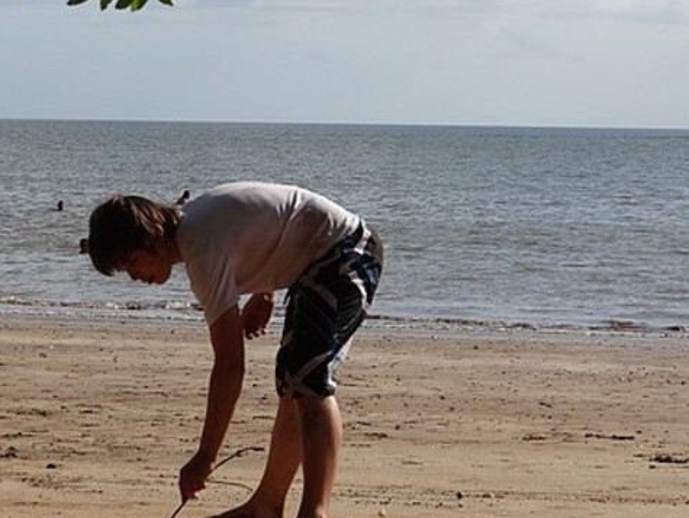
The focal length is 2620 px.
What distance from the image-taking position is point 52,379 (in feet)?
63.0

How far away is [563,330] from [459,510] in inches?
724

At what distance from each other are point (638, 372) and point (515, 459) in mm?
8253

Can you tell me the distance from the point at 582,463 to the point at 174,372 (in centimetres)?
724

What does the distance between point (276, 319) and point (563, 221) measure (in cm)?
3874

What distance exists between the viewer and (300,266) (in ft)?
28.2

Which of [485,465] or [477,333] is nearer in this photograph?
[485,465]

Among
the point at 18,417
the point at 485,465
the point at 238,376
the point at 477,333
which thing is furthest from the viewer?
the point at 477,333

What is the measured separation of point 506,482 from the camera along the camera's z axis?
1243 centimetres

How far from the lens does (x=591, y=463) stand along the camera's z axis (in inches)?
538

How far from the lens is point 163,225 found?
827 centimetres

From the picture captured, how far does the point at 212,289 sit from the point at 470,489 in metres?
3.94

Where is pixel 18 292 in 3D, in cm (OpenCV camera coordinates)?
(-438, 45, 3513)

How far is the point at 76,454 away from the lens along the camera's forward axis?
1339 centimetres

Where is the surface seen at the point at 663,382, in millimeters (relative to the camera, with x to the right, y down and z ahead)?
(2539, 981, 20880)

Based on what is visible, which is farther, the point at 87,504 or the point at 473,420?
the point at 473,420

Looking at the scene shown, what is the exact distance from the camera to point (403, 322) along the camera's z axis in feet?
95.9

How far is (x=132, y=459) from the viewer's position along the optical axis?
13.3 meters

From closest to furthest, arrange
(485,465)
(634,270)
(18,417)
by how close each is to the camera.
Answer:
(485,465), (18,417), (634,270)

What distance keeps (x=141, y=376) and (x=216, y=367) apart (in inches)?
456

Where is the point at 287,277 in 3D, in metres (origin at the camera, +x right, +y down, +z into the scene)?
(-0.19, 0.06, 8.58)

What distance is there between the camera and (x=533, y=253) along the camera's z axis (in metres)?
48.4
